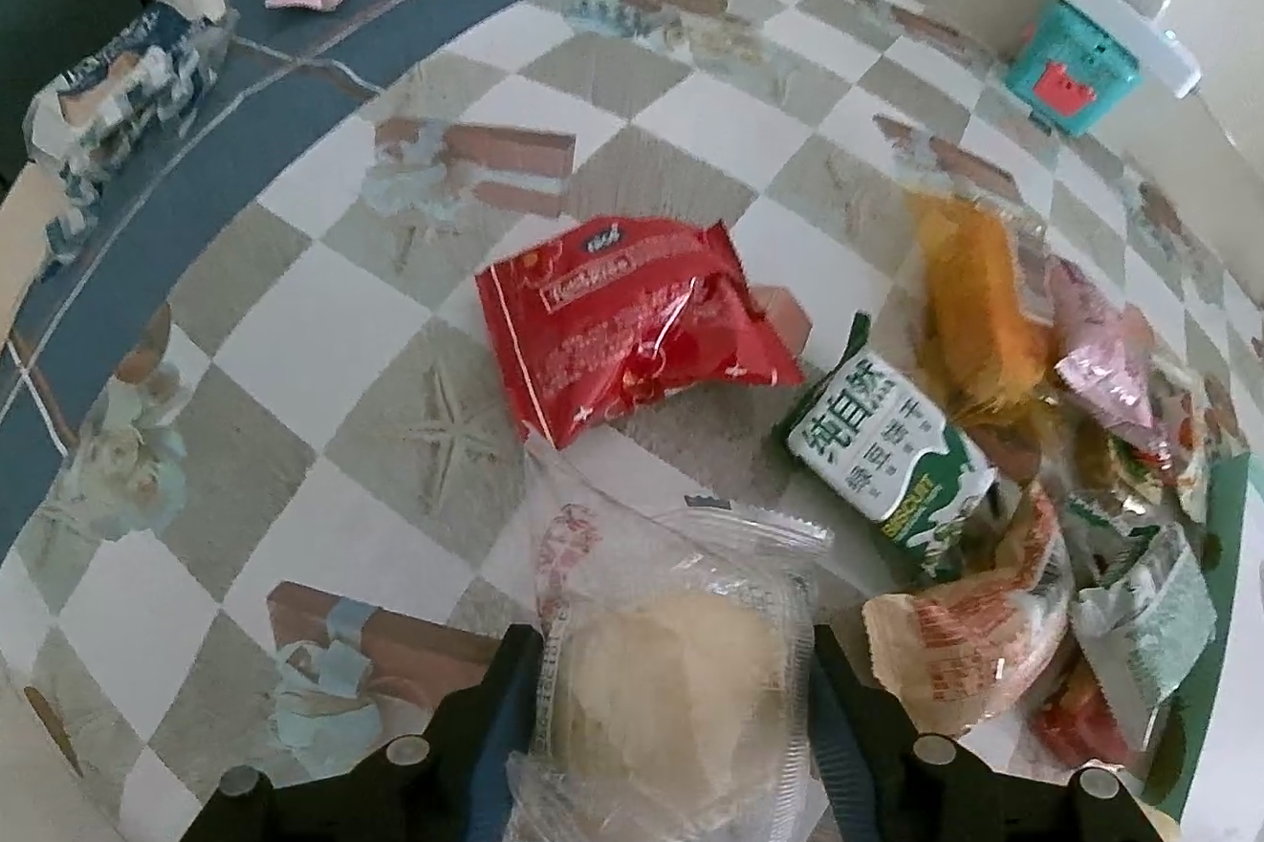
**Question:** If the image's left-right axis were kept as is, which side of the red snack packet seen at [621, 313] would the green packet seen at [865, 429] be on: left or right?
**Answer:** right

**Question:** If this image were projected onto a thin translucent screen, which side of the green packet seen at [865, 429] would the red snack packet seen at [621, 313] seem to be on, right or left, to someone standing beside the projector?
**Answer:** left

